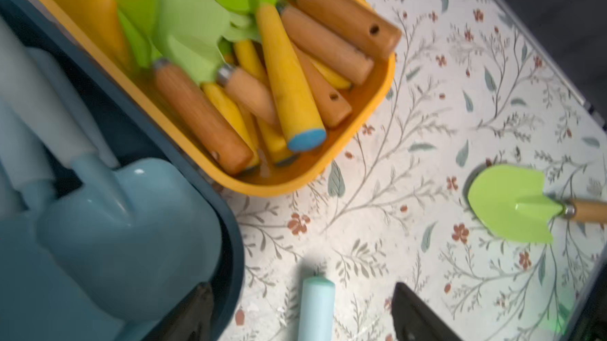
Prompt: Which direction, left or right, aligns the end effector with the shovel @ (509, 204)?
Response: right

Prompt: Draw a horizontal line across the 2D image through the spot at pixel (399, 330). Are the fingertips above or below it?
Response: above

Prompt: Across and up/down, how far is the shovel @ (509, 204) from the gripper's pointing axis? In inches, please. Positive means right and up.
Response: 8.6, -2.2

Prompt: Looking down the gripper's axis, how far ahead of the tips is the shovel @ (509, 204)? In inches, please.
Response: 5.3

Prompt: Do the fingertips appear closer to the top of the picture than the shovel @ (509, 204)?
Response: no

